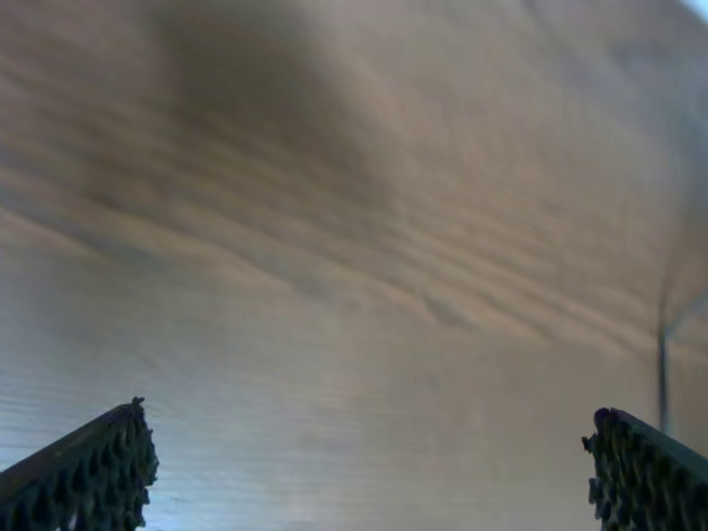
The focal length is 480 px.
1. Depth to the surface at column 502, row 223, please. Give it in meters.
Around 0.308m.
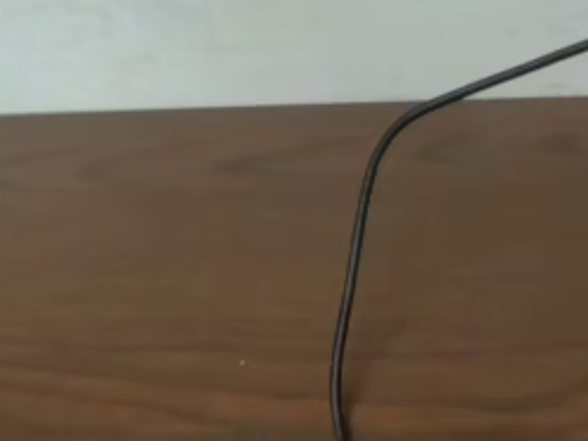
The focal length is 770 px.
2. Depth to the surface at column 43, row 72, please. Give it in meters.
Around 0.641m.
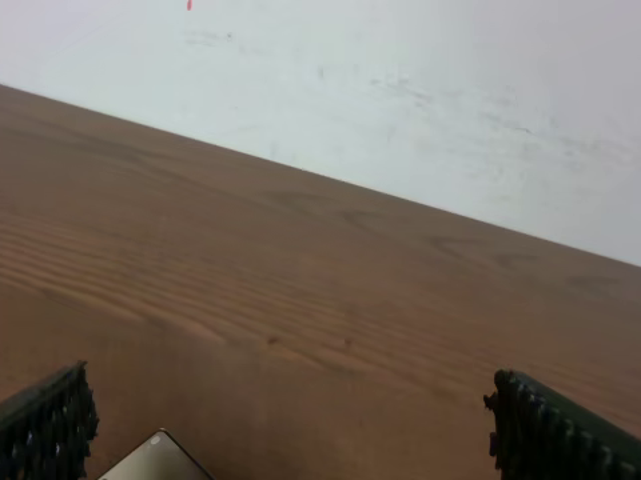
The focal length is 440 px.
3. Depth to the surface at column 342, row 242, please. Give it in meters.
Around 0.480m.
